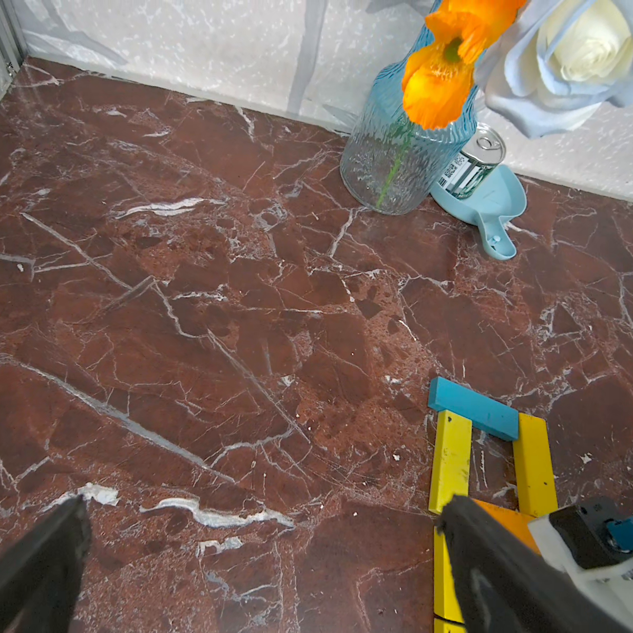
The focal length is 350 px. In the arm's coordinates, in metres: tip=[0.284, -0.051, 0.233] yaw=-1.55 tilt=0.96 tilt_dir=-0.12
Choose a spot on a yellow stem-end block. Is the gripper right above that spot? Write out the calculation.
Yellow stem-end block: pixel (446, 612)
Where the gripper would land: (213, 511)
Error right in the picture: about 0.187 m
Error up in the picture: about -0.068 m
Picture right, in the arm's axes = (cos(yaw), sin(yaw)) = (cos(-1.55), sin(-1.55)) = (0.021, -1.000)
Picture up, in the arm's axes = (-sin(yaw), cos(yaw)) = (1.000, 0.021)
Move = error right * picture right + error up * picture up = 0.187 * (0.021, -1.000) + (-0.068) * (1.000, 0.021) = (-0.064, -0.188) m
Target = tip + move = (0.284, -0.051) + (-0.064, -0.188) = (0.220, -0.239) m
Distance to move = sqrt((-0.064)^2 + (-0.188)^2) = 0.199 m
Lined up (within 0.02 m)? 0.199 >= 0.02, so no
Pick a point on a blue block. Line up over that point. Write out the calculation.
Blue block: pixel (495, 418)
Where the gripper would land: (213, 511)
Error right in the picture: about 0.278 m
Error up in the picture: about 0.077 m
Picture right, in the arm's axes = (cos(yaw), sin(yaw)) = (cos(-1.55), sin(-1.55)) = (0.021, -1.000)
Picture up, in the arm's axes = (-sin(yaw), cos(yaw)) = (1.000, 0.021)
Move = error right * picture right + error up * picture up = 0.278 * (0.021, -1.000) + 0.077 * (1.000, 0.021) = (0.083, -0.276) m
Target = tip + move = (0.284, -0.051) + (0.083, -0.276) = (0.367, -0.327) m
Distance to move = sqrt(0.083^2 + (-0.276)^2) = 0.288 m
Lined up before the move (within 0.02 m)? 0.288 >= 0.02, so no
